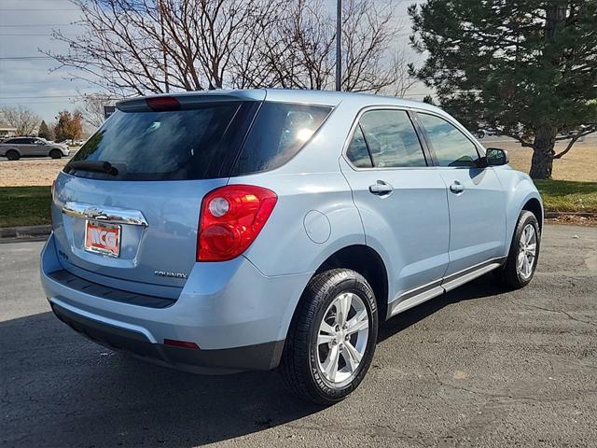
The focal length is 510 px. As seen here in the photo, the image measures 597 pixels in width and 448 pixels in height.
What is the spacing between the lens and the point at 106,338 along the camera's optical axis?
8.72 feet

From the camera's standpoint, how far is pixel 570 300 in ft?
15.4

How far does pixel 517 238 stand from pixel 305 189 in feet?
9.39

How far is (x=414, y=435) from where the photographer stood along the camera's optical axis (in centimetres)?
264

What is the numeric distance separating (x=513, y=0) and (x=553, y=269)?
9268mm

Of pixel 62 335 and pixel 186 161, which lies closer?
pixel 186 161

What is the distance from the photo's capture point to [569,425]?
270cm

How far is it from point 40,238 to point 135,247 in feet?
21.1

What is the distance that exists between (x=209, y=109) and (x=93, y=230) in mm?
897

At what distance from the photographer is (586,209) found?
9.70m

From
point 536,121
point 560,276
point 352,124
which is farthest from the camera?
point 536,121

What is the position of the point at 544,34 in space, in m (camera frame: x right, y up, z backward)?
(6.20, 4.79, -12.99)

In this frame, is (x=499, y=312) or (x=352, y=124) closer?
(x=352, y=124)

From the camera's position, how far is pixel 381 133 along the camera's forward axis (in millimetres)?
3391

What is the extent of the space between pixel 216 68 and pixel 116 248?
9.57 meters

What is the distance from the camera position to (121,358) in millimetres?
3613

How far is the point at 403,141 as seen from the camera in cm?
360

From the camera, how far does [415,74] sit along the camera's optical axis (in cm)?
1441

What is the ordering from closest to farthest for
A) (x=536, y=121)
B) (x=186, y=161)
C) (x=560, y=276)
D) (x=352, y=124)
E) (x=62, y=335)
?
(x=186, y=161) < (x=352, y=124) < (x=62, y=335) < (x=560, y=276) < (x=536, y=121)

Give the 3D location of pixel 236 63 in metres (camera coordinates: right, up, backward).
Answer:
(-1.43, 3.70, -11.84)

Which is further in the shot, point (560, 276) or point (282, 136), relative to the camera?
point (560, 276)

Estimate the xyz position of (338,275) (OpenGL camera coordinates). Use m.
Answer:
(0.22, -0.28, -2.83)

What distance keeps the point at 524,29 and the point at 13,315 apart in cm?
1331
